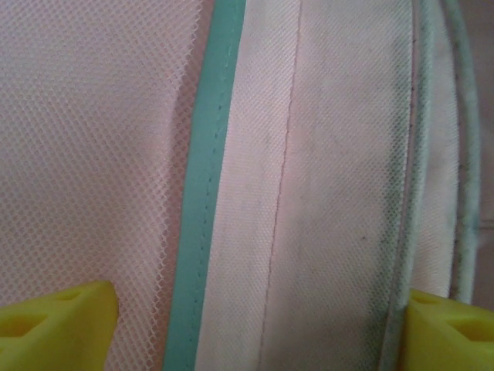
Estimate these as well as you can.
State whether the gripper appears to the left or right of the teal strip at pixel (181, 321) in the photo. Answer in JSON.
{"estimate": "right"}
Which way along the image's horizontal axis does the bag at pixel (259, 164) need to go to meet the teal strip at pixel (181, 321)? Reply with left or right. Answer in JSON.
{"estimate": "left"}
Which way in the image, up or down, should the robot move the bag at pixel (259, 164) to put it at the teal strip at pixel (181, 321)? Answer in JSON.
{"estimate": "down"}
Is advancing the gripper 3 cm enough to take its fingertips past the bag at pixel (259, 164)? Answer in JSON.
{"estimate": true}
